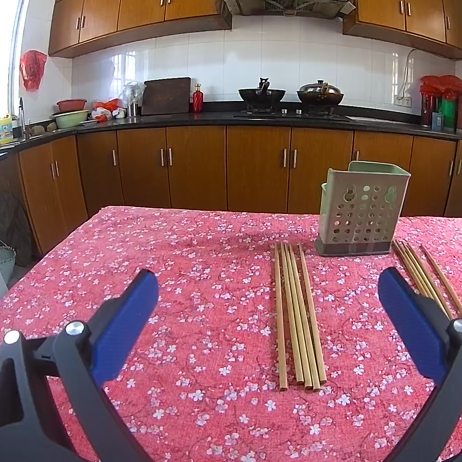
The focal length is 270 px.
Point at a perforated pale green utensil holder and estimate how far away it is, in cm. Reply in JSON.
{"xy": [363, 198], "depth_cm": 39.0}
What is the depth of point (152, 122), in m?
1.541
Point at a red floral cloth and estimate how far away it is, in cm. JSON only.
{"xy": [196, 391], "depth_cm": 18.9}
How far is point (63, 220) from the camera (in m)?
1.466
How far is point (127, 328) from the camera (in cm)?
7.7
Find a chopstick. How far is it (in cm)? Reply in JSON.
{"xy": [277, 268], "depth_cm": 38.3}
